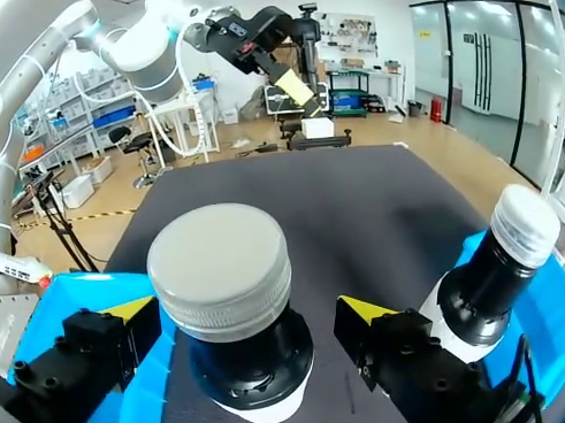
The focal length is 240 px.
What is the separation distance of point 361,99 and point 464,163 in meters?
2.171

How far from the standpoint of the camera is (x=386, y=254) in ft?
1.028

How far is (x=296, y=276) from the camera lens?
29.8 centimetres

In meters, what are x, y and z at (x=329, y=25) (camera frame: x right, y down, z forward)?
(0.906, -3.196, 3.245)

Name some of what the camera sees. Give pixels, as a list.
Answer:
- grey cap (220,263)

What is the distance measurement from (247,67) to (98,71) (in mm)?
4419

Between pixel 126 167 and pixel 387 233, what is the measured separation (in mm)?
3197

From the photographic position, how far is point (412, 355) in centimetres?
5.4

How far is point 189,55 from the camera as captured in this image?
3.199 m

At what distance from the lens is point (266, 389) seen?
0.083 m

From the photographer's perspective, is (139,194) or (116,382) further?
(139,194)

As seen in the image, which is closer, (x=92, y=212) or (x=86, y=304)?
(x=86, y=304)

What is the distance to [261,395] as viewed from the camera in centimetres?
8.2

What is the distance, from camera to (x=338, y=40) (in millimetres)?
3421

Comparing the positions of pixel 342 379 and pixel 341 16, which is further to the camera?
pixel 341 16

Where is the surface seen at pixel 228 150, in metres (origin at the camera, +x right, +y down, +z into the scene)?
(-0.624, -0.726, 2.744)

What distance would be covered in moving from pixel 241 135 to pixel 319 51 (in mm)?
2162

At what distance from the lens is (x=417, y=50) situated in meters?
3.446
